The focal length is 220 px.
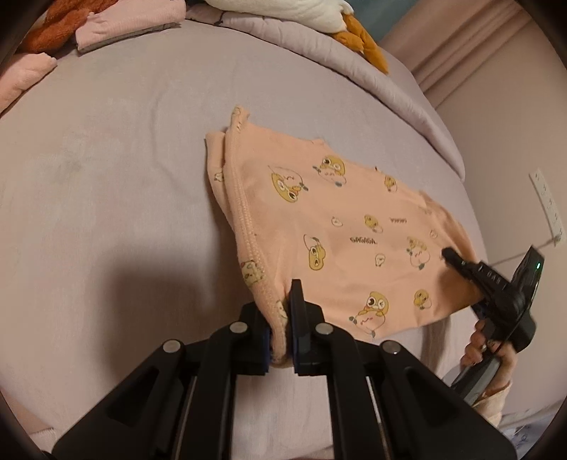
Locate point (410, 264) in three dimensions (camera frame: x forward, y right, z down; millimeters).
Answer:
(226, 149, 39)

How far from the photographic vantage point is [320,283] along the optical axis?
17.2cm

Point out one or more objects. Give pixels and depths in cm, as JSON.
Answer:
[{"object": "bed", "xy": [106, 177], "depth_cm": 13.4}, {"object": "peach garment", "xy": [340, 226], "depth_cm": 21.2}]

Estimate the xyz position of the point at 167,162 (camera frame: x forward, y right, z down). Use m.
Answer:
(0.167, -0.104, -0.062)

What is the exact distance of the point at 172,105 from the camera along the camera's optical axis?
0.19m

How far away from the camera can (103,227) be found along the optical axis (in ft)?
0.40

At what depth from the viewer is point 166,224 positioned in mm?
148

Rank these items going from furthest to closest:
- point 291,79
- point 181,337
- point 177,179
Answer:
point 291,79 → point 177,179 → point 181,337

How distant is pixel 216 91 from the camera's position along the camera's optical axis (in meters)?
0.23

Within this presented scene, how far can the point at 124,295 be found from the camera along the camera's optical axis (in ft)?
0.38

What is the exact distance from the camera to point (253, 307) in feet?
0.32

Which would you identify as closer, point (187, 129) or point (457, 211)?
point (187, 129)

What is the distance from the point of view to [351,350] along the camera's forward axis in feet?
0.21

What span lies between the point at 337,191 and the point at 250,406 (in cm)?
22.8

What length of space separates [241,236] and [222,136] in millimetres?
123

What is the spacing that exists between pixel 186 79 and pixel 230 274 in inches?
10.39

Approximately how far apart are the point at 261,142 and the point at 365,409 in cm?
23.2

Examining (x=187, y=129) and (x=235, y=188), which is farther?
(x=187, y=129)
